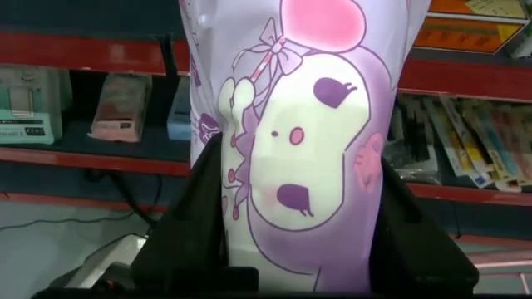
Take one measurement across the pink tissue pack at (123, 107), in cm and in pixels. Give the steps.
Actual span ~ 12.3 cm
Edge pixels: (99, 102), (144, 112)
Span in the image = sqrt((144 - 99)**2 + (112 - 102)**2) = 46 px
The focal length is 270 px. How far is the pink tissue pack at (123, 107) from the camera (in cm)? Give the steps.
Distance from the camera = focal length * actual span / span in the image = 270 * 12.3 / 46 = 72.2 cm
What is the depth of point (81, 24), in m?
0.32
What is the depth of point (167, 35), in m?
0.32
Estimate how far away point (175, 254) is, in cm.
7.1
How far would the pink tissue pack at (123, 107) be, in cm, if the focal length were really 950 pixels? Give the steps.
Distance from the camera = focal length * actual span / span in the image = 950 * 12.3 / 46 = 254.0 cm
